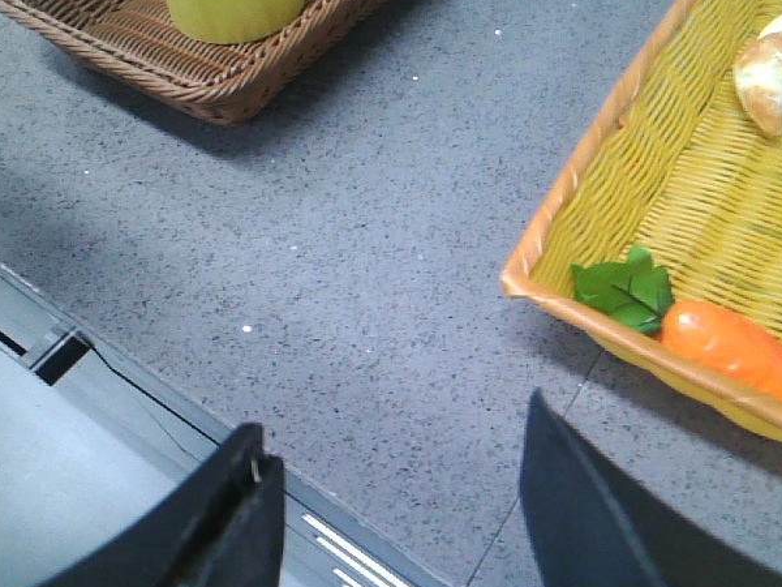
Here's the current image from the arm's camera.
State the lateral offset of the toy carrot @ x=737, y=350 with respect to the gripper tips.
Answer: right 161 millimeters
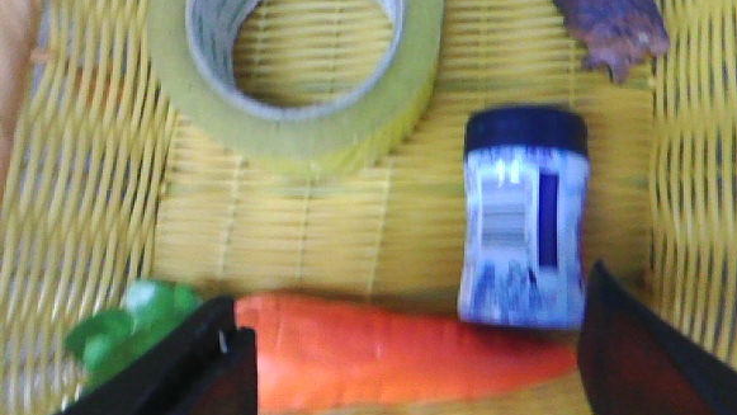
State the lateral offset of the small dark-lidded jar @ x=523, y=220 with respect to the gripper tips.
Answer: right 40 millimeters
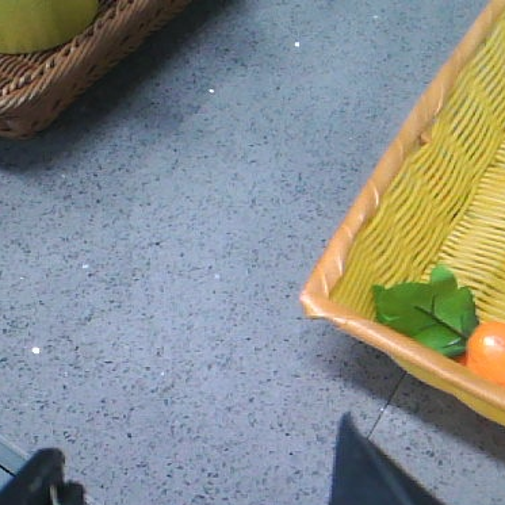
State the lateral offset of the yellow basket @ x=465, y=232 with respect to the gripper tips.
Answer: right 159 millimeters
